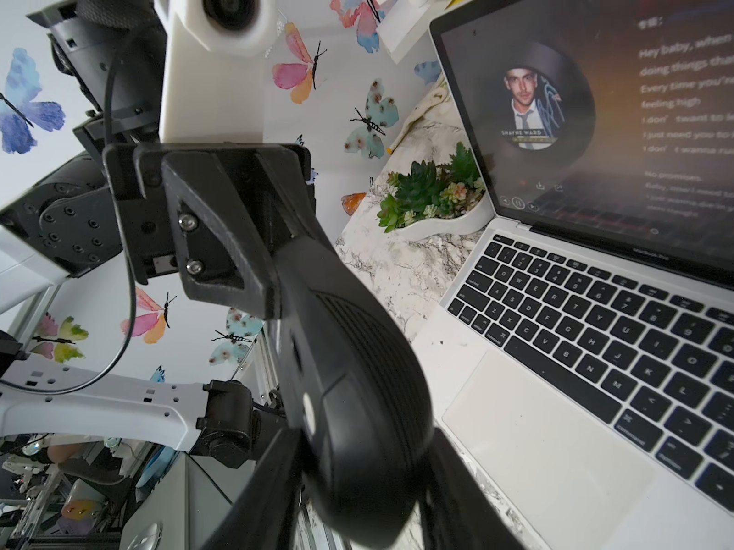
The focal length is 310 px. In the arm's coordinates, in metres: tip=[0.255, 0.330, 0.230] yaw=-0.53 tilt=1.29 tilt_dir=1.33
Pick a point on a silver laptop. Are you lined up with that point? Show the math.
Silver laptop: pixel (602, 344)
Going straight down, the gripper lands at: (582, 510)
Gap right in the image ≈ 0.056 m
Gap up in the image ≈ 0.096 m
Image right, in the arm's axes = (cos(yaw), sin(yaw)) = (cos(-0.53), sin(-0.53)) = (0.863, -0.506)
Image up, in the arm's axes = (-sin(yaw), cos(yaw)) = (0.506, 0.863)
Move = gap right * image right + gap up * image up = 0.056 * (0.863, -0.506) + 0.096 * (0.506, 0.863) = (0.097, 0.055) m
Goal = tip + move = (0.255, 0.330) + (0.097, 0.055) = (0.352, 0.385) m
Distance to move = sqrt(0.097^2 + 0.055^2) = 0.112 m
Lined up (within 0.02 m)? 0.112 >= 0.02, so no
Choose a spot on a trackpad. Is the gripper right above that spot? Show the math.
Trackpad: pixel (575, 476)
Going straight down, the gripper lands at: (582, 510)
Gap right in the image ≈ 0.003 m
Gap up in the image ≈ 0.018 m
Image right, in the arm's axes = (cos(yaw), sin(yaw)) = (cos(-0.53), sin(-0.53)) = (0.863, -0.506)
Image up, in the arm's axes = (-sin(yaw), cos(yaw)) = (0.506, 0.863)
Move = gap right * image right + gap up * image up = 0.003 * (0.863, -0.506) + 0.018 * (0.506, 0.863) = (0.012, 0.014) m
Goal = tip + move = (0.255, 0.330) + (0.012, 0.014) = (0.267, 0.344) m
Distance to move = sqrt(0.012^2 + 0.014^2) = 0.018 m
Lined up (within 0.02 m)? 0.018 < 0.02, so yes
